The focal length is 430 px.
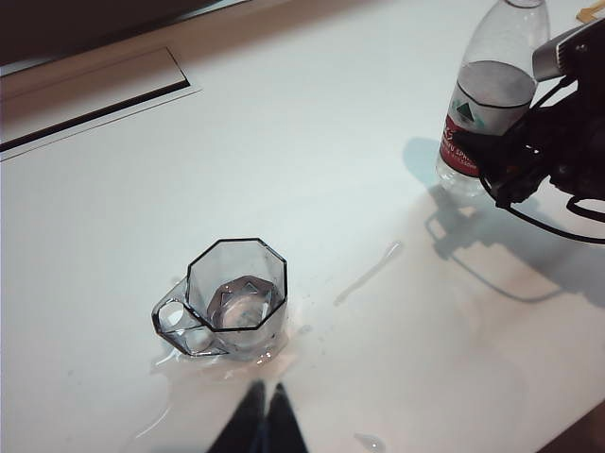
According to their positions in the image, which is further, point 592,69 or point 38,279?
point 38,279

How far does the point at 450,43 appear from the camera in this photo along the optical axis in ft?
2.12

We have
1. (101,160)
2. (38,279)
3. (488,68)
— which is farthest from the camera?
(101,160)

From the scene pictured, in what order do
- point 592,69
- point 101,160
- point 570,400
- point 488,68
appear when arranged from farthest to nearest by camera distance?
point 101,160 > point 570,400 > point 488,68 > point 592,69

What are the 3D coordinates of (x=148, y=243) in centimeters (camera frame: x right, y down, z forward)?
(-17.3, 1.8, 46.2)

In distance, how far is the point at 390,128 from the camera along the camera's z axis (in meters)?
0.55

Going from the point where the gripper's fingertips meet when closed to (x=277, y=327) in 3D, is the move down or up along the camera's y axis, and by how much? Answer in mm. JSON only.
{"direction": "down", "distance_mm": 44}

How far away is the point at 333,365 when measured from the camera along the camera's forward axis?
1.303ft

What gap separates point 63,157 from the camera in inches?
20.56

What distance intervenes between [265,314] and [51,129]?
0.38m

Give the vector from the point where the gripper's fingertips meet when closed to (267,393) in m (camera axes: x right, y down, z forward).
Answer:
(-0.030, 0.110, 0.289)

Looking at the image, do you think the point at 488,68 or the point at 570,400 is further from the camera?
the point at 570,400

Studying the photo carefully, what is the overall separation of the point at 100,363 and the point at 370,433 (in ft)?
0.82

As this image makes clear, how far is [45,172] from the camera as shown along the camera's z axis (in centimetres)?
51.0

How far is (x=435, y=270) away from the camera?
1.475ft

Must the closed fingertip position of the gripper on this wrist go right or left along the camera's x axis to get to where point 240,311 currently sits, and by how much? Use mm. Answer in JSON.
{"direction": "left", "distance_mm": 57}

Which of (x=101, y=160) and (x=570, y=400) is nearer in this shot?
(x=570, y=400)

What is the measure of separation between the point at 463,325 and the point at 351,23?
49.0 centimetres

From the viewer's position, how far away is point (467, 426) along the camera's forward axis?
1.220ft

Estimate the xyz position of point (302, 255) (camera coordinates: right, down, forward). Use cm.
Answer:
(-0.9, 3.0, 45.6)

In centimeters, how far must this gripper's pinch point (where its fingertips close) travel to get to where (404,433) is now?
31.9

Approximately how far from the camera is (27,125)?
548 millimetres

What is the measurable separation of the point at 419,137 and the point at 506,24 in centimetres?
21.5

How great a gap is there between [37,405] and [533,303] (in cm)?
47.3

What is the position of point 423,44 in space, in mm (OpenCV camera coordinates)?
(168, -274, 644)

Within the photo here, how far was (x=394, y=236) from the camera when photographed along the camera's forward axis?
1.544ft

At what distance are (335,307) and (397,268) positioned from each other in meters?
0.08
